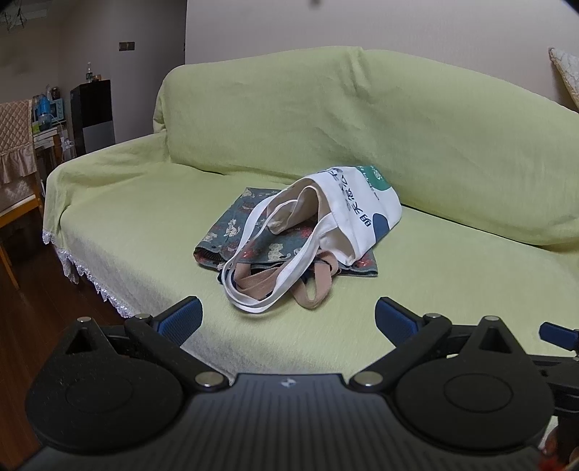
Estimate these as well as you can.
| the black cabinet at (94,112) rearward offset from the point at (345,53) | 35.5 in |
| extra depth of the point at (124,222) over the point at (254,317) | 10.8 in |
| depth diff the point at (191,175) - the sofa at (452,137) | 15.7 in |
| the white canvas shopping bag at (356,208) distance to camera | 20.8 in |
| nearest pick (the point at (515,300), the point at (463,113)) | The point at (515,300) |
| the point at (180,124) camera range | 39.9 in |
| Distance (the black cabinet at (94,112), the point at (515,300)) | 101.2 in |
